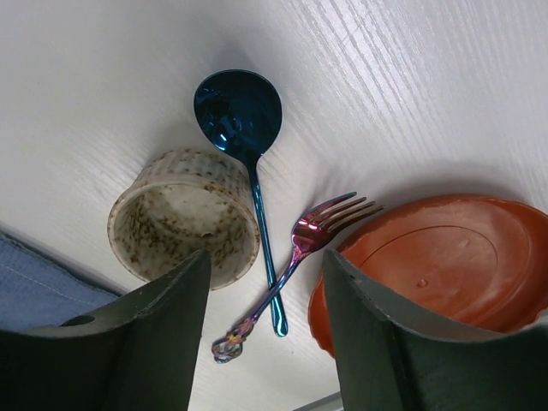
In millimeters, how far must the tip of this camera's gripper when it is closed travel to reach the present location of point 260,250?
70

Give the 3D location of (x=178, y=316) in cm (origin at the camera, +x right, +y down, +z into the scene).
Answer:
(-2.7, 3.1, 9.6)

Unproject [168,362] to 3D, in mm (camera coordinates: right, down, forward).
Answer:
(-27, 40, 87)

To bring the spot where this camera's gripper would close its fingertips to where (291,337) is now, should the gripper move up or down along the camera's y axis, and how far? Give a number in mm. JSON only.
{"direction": "down", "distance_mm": 86}

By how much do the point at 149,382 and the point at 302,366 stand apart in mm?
255

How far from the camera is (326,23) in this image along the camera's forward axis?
5.73 inches

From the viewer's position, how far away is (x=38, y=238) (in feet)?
0.664

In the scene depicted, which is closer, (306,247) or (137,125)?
(137,125)

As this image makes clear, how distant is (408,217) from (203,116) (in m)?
0.136

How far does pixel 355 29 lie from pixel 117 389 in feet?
0.512

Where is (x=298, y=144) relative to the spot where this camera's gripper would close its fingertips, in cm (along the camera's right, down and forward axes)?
(1.7, -5.4, 2.8)

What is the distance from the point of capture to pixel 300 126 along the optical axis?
0.172 m

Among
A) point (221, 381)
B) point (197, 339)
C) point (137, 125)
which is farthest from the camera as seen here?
point (221, 381)

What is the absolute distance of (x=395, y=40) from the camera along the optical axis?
0.151 m

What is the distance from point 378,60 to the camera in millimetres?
156

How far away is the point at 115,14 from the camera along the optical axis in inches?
5.47

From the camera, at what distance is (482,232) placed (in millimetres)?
218

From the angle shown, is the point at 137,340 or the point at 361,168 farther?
the point at 361,168

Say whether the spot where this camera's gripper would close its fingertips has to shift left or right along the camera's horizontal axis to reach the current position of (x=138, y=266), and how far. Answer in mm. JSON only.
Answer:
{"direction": "left", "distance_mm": 66}

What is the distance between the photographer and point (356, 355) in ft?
0.299

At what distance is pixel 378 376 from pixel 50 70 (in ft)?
0.579

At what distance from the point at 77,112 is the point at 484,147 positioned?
214mm

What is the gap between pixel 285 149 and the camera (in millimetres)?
179

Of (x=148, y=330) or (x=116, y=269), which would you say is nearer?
(x=148, y=330)

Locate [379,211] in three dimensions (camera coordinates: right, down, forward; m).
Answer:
(0.065, 0.002, 0.205)

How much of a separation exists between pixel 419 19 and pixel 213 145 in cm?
11.2

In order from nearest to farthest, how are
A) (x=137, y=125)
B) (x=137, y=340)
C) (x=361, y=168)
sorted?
(x=137, y=340), (x=137, y=125), (x=361, y=168)
